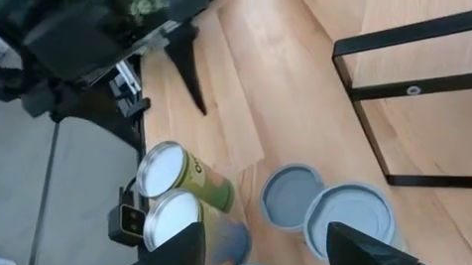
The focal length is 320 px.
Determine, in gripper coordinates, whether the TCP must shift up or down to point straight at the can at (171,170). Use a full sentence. In the tool frame, the vertical direction toward the can at (171,170) is down.
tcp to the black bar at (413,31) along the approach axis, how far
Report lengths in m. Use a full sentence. Moving straight along its axis, the tool tip reaches the level of the black bar at (413,31) after 0.072 m.
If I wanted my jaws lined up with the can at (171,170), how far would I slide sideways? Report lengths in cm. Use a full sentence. For the fingers to line up with the can at (171,170), the hand should shift 8.3 cm to the left.
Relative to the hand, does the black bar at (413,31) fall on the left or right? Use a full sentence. In the photo, the black bar at (413,31) is found to the right of the gripper.
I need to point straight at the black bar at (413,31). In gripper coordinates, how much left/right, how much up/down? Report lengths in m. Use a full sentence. The in-plane displacement from the gripper axis to the black bar at (413,31) amounts to 0.072 m to the right and 0.068 m up.
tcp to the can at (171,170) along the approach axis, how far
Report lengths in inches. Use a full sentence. Ignoring sideways offset, the can at (171,170) is ahead of the fingertips along the gripper's axis by 8.7 in.
